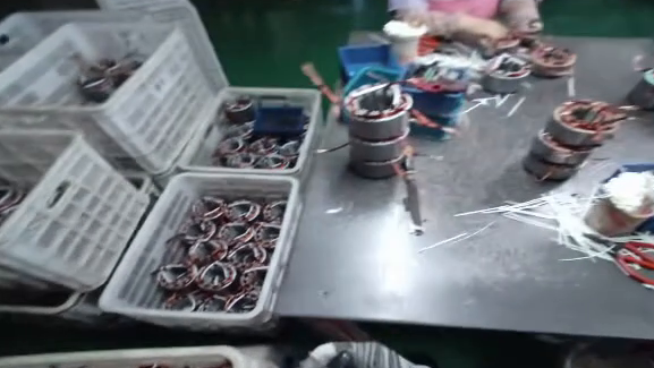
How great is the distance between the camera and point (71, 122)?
1158 mm

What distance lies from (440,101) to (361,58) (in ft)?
1.352

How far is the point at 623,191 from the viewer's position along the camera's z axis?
590 mm

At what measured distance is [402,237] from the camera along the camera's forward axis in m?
0.670

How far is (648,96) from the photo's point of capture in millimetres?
923

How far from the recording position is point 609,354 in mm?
944

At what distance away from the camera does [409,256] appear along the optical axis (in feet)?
2.099

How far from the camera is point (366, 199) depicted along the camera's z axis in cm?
75.1

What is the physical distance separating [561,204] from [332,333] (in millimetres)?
648

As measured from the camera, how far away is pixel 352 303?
1.905 feet

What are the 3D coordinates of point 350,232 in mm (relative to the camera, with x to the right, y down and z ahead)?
(46, 124, 685)

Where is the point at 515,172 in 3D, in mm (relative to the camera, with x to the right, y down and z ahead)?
(432, -36, 809)

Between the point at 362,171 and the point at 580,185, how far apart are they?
502mm

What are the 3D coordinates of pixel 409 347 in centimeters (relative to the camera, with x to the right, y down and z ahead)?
(26.5, 69.0, 103.3)

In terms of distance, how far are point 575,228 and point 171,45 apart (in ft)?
4.469

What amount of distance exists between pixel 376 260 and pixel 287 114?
107.3 centimetres

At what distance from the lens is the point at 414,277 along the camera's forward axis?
606 millimetres
